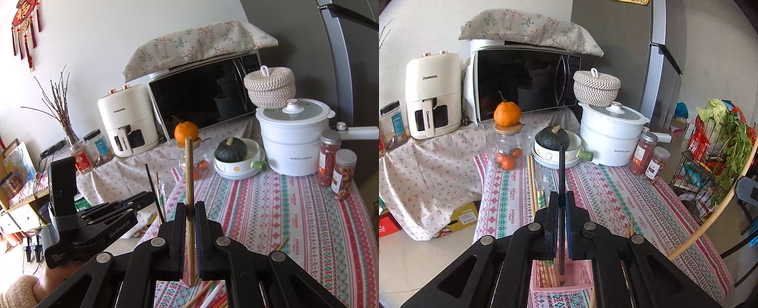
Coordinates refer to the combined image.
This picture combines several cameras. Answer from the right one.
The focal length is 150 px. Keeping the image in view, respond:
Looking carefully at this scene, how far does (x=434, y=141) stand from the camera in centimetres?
38.9

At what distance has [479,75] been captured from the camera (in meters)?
0.376

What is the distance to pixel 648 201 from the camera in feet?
1.326

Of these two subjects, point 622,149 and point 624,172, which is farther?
point 624,172

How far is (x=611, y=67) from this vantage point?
70.5cm

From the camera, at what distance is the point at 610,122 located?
0.440 metres

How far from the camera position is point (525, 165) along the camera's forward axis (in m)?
0.485

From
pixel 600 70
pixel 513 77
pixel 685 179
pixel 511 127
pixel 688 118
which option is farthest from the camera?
pixel 688 118

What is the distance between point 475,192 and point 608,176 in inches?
21.81

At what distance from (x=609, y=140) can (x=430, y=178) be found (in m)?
0.664

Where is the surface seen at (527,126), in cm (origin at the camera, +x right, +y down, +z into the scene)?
(-14.2, -9.5, 51.2)

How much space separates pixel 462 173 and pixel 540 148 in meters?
0.361

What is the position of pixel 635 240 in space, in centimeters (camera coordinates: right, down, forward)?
(3.4, 4.2, 6.3)

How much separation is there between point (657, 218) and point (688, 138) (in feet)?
8.643

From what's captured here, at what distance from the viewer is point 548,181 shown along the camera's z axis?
1.426 feet

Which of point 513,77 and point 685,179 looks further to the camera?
point 685,179

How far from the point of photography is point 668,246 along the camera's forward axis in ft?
0.879
